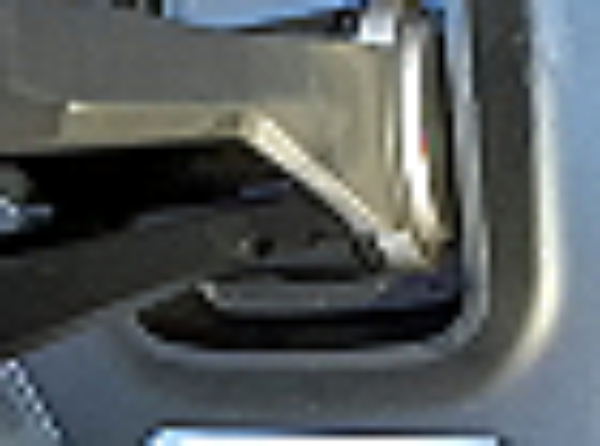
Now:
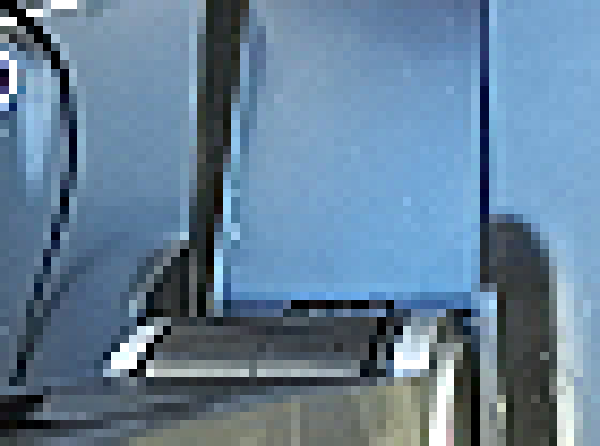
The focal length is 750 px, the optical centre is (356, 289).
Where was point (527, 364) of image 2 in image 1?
[498, 49]
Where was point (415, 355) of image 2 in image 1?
[381, 30]
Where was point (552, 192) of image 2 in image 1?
out of view
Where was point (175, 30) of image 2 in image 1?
out of view
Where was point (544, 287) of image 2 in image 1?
out of view
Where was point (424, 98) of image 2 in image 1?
out of view
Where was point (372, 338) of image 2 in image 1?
[333, 21]
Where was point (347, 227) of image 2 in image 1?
out of view
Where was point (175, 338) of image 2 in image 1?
hidden
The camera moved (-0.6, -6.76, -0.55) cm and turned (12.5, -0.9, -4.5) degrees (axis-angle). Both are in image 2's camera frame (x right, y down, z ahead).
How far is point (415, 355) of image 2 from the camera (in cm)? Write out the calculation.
Same point in image 1: (381, 30)
Lens distortion: small
Without the rotation = (381, 30) rotated by (-12.5, 0.9, 4.5) degrees = (404, 206)
Disparity in y = 206 − 355 = -149 px
Pixels from centre = 206 − 289 = -83 px
Depth = (focal length × move down − pixels from centre × move ahead) / disparity = (750 × (-6.76) − (-83) × (-0.55)) / (-149) = (-5070 − 45.65) / (-149) = -5115.65 / (-149) = 34.3 cm
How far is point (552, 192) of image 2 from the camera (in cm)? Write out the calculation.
Same point in image 1: out of view, so can't triangulate
Depth ≈ 40.5 cm
